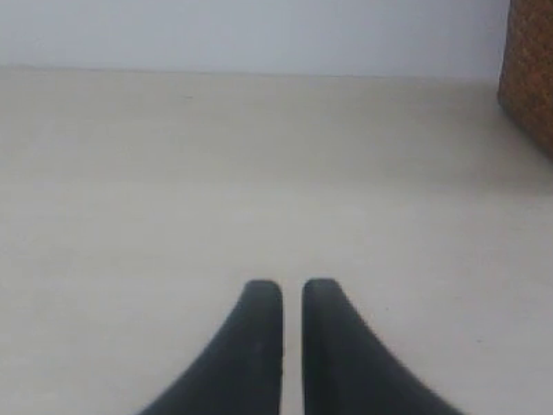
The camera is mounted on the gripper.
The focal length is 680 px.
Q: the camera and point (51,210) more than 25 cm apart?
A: Yes
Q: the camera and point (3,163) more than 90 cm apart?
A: No
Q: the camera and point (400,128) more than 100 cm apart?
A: No
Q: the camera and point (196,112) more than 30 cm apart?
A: Yes
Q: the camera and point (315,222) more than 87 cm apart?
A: No
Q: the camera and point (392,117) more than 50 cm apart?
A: Yes
